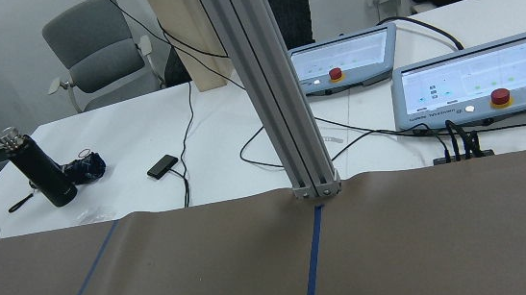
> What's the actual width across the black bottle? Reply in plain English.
Probably around 6.8 cm.
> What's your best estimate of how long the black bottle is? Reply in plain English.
Best guess, 23.1 cm.
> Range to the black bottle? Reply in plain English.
The black bottle sits about 106.3 cm away.
